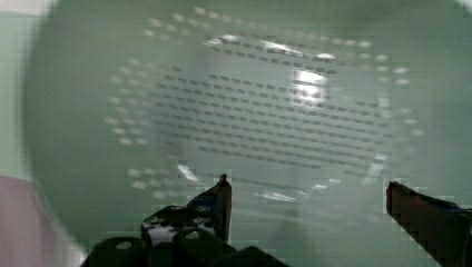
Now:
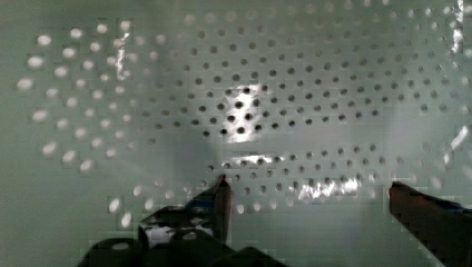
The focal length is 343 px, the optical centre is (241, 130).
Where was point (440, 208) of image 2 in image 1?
on the gripper
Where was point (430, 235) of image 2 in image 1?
on the gripper
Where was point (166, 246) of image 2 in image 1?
on the gripper
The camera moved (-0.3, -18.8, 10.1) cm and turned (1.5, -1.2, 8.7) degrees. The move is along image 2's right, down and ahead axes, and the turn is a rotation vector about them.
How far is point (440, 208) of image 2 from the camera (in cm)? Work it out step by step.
In image 1: it moves with the camera, so can't triangulate
Depth by eye: about 13.1 cm
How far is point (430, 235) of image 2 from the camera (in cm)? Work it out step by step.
In image 1: it moves with the camera, so can't triangulate
Depth by eye: about 13.8 cm
